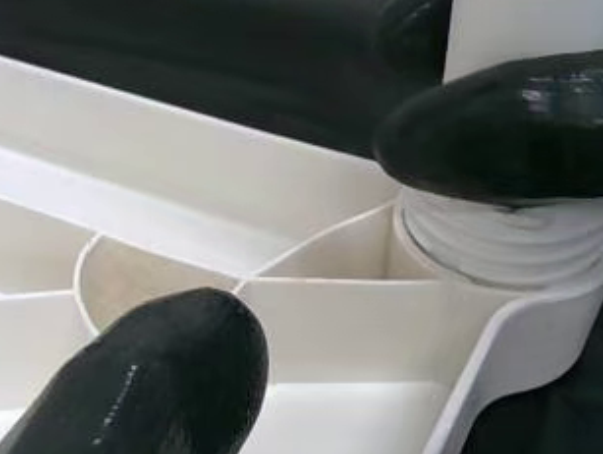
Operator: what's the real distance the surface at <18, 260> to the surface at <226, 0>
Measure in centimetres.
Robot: Straight line: 20.3 centimetres.
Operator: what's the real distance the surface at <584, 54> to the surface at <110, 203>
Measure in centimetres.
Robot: Straight line: 15.9 centimetres.
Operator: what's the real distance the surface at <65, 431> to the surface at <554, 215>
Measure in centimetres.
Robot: Straight line: 12.6 centimetres.
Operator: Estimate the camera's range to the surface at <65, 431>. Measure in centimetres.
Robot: 6.6 centimetres or so.
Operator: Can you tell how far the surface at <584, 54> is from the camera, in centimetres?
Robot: Its depth is about 14.3 centimetres.
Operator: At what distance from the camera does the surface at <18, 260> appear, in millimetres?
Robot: About 231 millimetres from the camera.
